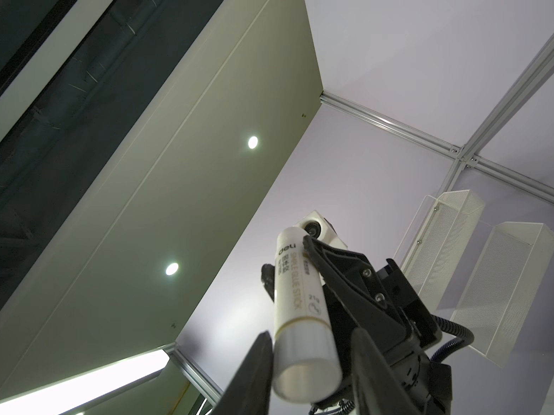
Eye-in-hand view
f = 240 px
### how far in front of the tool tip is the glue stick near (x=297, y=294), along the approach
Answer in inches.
0.6 in

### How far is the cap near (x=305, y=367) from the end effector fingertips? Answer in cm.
1.3 cm

